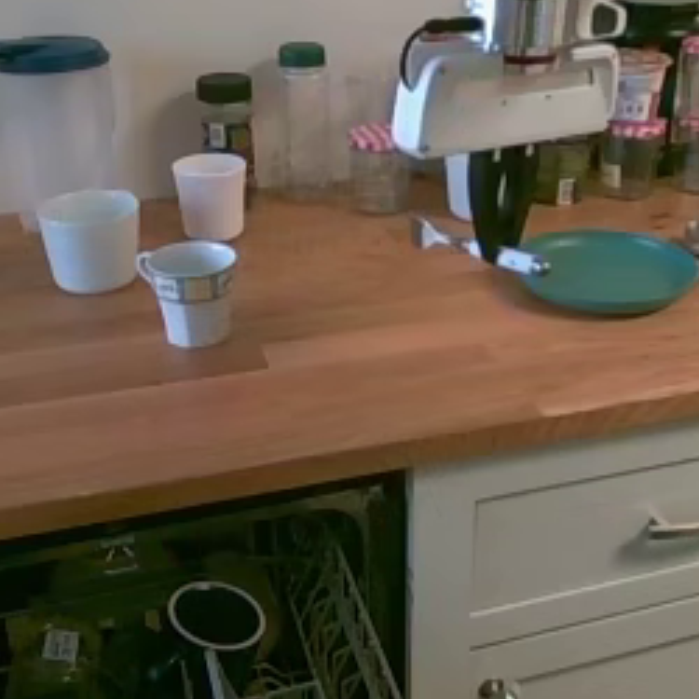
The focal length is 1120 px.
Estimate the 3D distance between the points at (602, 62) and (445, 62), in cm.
15.3
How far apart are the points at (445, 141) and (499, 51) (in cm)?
7.7
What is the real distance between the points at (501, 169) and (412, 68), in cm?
12.1
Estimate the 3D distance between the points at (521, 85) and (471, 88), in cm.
4.9
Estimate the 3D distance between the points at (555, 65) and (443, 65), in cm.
10.8
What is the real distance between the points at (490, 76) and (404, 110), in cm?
7.1
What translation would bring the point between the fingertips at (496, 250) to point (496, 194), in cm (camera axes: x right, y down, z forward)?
-0.4, -4.2, -3.7
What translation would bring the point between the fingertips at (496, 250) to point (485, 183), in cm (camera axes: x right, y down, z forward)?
-1.3, -5.1, -4.2
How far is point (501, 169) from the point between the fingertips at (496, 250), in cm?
7.5
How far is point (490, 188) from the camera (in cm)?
87.6
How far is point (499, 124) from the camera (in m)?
0.85
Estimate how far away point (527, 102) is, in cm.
85.5
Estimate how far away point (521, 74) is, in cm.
84.6
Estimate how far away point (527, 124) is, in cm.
86.3
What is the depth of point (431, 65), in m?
0.80
